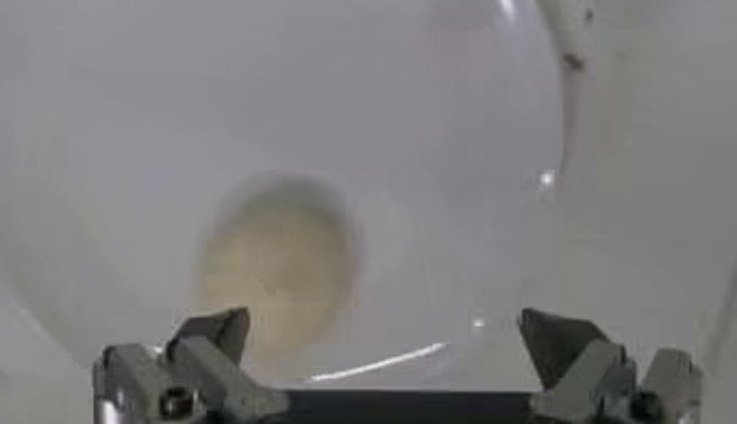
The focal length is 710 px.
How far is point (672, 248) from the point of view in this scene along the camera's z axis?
1.479 feet

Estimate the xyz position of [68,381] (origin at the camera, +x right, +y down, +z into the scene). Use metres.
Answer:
(-0.166, 0.093, 0.397)

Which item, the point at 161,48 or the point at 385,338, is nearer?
the point at 161,48

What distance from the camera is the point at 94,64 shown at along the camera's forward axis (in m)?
0.363

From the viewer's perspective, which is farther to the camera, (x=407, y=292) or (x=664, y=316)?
(x=664, y=316)

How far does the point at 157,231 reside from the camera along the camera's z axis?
388mm

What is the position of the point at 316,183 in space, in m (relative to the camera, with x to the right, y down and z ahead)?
(-0.029, -0.017, 0.399)

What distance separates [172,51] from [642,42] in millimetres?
275

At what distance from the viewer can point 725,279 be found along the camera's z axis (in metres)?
0.461

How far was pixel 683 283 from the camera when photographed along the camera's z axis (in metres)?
0.457

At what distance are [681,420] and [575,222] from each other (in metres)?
0.293

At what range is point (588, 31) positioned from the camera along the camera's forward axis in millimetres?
417

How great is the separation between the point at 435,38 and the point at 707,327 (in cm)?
25.8

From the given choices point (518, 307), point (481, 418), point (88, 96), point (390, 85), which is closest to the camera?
point (481, 418)

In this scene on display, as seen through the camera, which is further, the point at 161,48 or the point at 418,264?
the point at 418,264

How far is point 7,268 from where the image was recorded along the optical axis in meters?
0.364

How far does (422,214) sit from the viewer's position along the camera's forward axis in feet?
1.354

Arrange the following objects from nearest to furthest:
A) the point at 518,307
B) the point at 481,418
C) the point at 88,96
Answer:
the point at 481,418 → the point at 88,96 → the point at 518,307

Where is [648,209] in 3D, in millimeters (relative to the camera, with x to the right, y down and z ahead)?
(173, -2, 444)

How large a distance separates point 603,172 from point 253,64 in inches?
8.62

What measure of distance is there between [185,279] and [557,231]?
0.219m

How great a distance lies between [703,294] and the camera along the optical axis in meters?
0.461

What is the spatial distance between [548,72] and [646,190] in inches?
4.21
